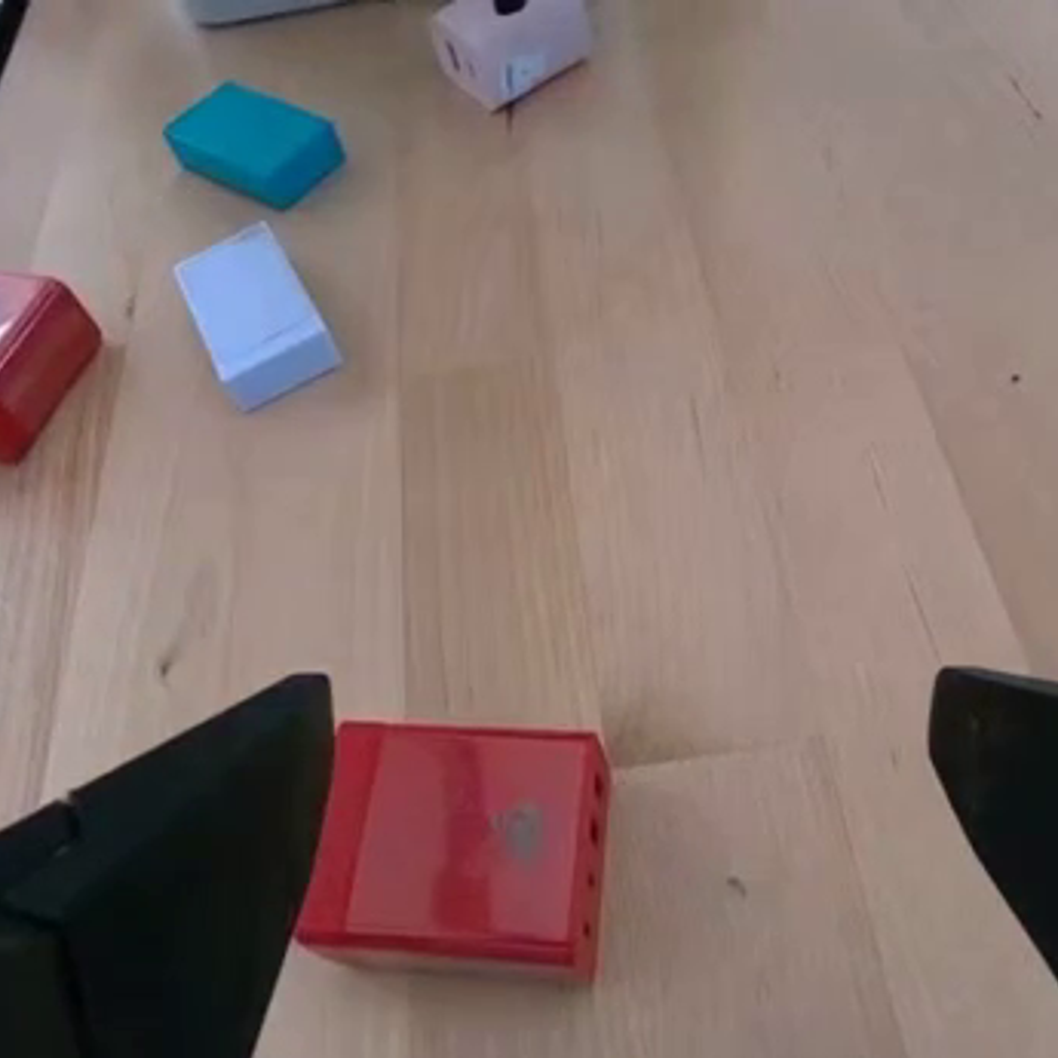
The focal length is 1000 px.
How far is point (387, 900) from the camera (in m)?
0.188
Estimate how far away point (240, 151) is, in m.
0.355
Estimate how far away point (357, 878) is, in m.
0.192
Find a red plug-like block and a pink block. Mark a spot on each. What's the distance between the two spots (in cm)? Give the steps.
Red plug-like block: pixel (455, 884), depth ≈ 18.8 cm
Pink block: pixel (498, 75), depth ≈ 35.2 cm
Offset across the image ≈ 23.1 cm
Depth offset = 35.2 − 18.8 = 16.4 cm
Straight-line distance = √(offset across the image² + depth offset²) = √(23.1² + 16.4²) = 28.3 cm
